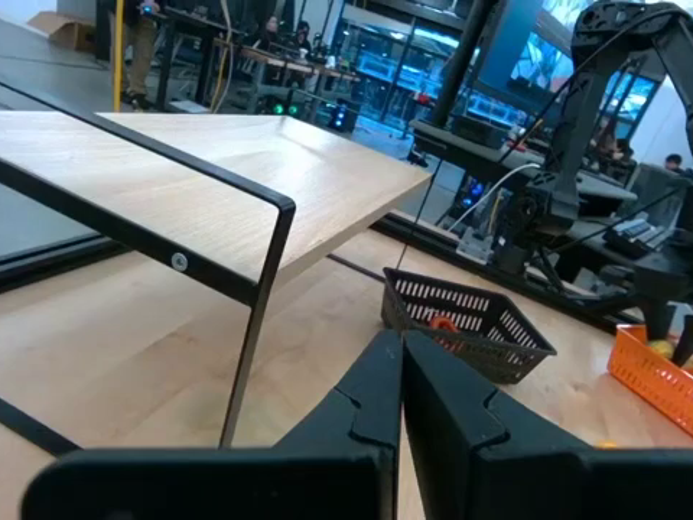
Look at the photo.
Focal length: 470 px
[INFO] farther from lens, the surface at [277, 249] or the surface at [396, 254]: the surface at [396, 254]
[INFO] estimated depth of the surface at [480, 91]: 44 inches
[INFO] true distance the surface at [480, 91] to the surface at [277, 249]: 42 inches
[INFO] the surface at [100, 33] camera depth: 180 inches
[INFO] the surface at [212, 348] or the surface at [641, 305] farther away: the surface at [641, 305]
